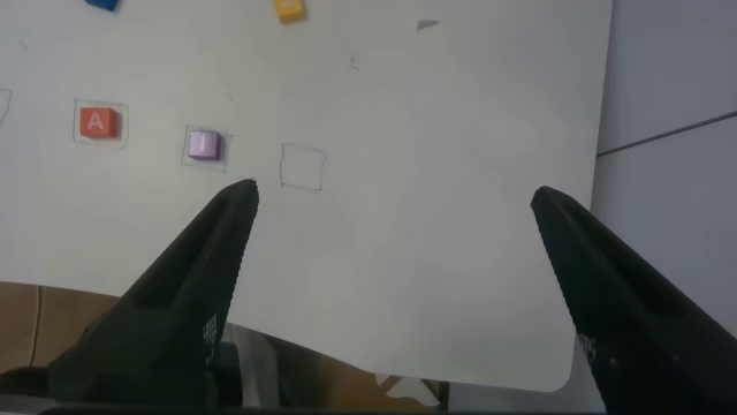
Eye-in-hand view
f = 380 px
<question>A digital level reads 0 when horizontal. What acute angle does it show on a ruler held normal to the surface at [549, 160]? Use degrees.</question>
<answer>90</answer>
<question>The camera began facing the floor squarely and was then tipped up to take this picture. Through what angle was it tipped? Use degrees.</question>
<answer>7</answer>
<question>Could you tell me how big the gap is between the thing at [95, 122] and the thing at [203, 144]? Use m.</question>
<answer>0.080</answer>
